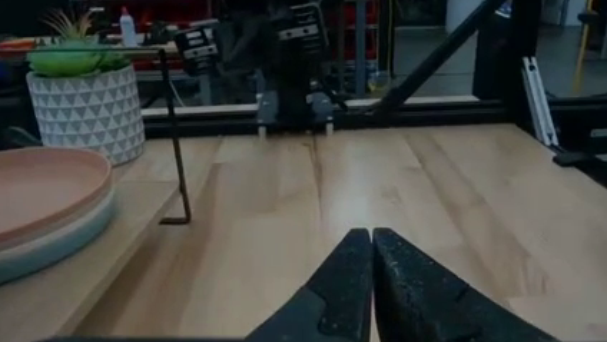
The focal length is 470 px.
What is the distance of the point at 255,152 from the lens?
67.0 centimetres

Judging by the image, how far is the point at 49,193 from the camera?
16.23 inches

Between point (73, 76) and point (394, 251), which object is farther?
point (73, 76)

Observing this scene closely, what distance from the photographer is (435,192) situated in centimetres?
52.4

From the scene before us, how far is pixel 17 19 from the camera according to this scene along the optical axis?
4029mm

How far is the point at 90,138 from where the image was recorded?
0.65 m

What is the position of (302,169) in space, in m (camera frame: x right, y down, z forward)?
(0.000, -0.002, 0.605)

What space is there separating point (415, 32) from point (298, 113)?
4.53 m

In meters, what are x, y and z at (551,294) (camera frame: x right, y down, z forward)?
(0.195, 0.097, 0.348)

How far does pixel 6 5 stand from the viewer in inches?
157.22

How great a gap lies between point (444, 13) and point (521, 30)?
4546 mm

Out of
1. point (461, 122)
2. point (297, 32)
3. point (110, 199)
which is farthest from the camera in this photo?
point (461, 122)

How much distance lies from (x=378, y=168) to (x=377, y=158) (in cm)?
3.6

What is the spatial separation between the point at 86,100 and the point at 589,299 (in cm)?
61.6

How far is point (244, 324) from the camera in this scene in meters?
0.33

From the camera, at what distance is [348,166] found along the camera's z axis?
0.60 metres

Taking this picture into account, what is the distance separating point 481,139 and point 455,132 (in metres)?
0.05

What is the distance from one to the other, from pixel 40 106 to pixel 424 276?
682 mm

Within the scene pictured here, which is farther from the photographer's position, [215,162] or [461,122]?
[461,122]

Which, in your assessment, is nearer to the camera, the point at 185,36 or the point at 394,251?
the point at 394,251

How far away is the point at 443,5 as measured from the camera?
4808 mm

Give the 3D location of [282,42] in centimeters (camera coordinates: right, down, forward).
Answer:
(-2.5, -16.0, 57.9)

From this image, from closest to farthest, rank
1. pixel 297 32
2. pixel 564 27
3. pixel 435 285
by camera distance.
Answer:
1. pixel 435 285
2. pixel 297 32
3. pixel 564 27
